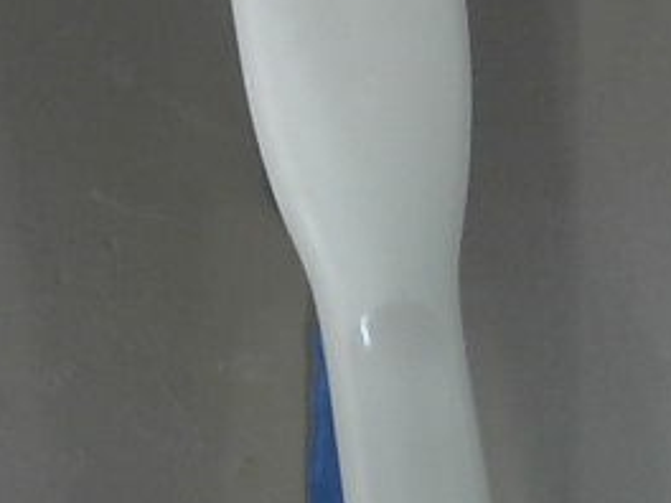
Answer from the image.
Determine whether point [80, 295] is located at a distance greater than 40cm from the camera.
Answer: Nope.
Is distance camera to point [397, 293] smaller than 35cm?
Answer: Yep.
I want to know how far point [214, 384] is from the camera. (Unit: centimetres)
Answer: 24.5cm, roughly.
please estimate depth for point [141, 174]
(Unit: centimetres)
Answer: That's 24.0cm.
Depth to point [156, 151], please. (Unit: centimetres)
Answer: Its depth is about 24.0cm.
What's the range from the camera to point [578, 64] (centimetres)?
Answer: I'd estimate 24.8cm.
